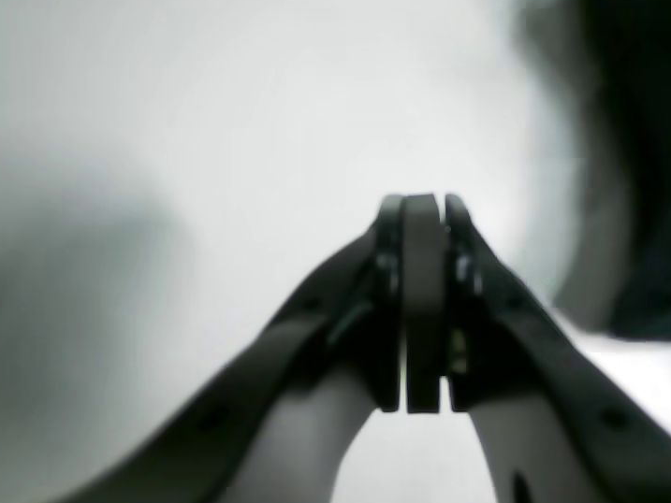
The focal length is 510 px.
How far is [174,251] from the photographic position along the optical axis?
0.209 meters

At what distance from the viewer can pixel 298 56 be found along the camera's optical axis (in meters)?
0.221

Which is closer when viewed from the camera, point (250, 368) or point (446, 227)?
point (250, 368)

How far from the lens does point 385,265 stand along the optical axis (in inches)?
3.67

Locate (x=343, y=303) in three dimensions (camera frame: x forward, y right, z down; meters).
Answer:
(0.084, 0.002, 0.008)

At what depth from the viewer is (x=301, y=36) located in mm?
222

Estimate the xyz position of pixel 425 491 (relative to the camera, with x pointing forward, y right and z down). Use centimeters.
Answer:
(19.3, 3.5, 9.1)

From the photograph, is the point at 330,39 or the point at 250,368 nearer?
the point at 250,368

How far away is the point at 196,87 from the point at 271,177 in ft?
0.162

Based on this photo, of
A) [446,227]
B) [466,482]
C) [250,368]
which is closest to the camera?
[250,368]

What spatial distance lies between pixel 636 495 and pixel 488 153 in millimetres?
184

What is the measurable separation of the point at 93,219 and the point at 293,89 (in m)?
0.094

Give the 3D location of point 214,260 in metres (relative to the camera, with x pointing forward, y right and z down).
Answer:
(0.208, -0.045, 0.003)

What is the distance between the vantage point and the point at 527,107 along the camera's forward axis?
0.217 meters

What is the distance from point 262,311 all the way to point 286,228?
34 mm

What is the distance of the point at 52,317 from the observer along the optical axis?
0.206m

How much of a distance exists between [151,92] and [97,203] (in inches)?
1.96

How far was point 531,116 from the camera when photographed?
21.7 cm

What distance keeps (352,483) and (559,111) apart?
0.180 metres

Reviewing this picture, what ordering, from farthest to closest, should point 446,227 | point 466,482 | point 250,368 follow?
point 466,482, point 446,227, point 250,368

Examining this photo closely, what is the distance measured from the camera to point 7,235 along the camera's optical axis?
0.212 m

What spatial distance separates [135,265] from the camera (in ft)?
0.684

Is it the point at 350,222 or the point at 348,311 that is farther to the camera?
the point at 350,222
